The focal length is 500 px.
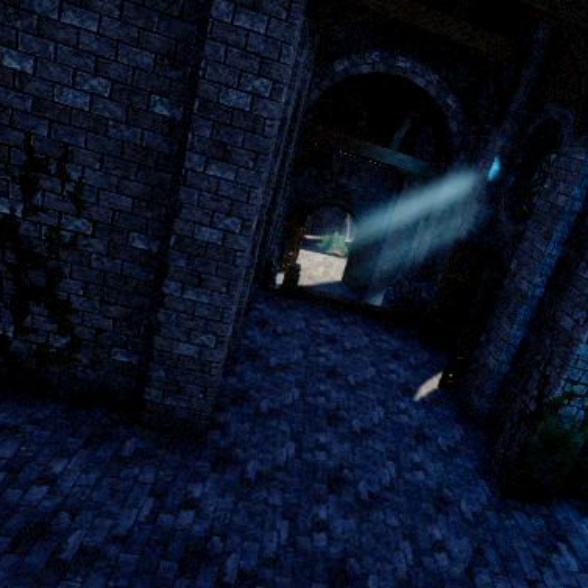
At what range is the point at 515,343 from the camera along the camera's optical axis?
8.16 meters

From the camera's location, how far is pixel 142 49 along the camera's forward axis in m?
5.59

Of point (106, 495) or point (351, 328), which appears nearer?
point (106, 495)

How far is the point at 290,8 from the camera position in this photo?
16.7ft

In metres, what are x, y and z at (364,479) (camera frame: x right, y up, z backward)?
(0.99, -2.57, -6.73)

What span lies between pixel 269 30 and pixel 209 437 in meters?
4.96

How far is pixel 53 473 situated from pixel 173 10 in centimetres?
504

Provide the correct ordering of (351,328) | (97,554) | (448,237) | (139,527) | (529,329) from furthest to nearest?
(448,237)
(351,328)
(529,329)
(139,527)
(97,554)

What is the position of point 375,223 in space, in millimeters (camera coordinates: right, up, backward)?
(3852, 3201, -22830)

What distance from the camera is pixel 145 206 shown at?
20.1 feet

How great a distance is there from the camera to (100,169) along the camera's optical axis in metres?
6.03

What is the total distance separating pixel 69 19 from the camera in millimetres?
5553

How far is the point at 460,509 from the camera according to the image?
654 cm

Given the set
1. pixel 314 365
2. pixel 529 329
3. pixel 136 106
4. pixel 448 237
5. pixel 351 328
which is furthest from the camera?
pixel 448 237

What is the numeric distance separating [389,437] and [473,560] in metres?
2.37

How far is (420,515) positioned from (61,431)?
4.58m

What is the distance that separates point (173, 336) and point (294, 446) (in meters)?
2.31

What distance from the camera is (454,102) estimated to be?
43.7ft

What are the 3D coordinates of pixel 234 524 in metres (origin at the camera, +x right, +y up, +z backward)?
(-0.62, -2.56, -5.59)

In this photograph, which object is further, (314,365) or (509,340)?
(314,365)

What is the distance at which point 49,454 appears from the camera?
239 inches

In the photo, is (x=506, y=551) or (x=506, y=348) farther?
(x=506, y=348)

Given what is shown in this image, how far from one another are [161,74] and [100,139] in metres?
0.99
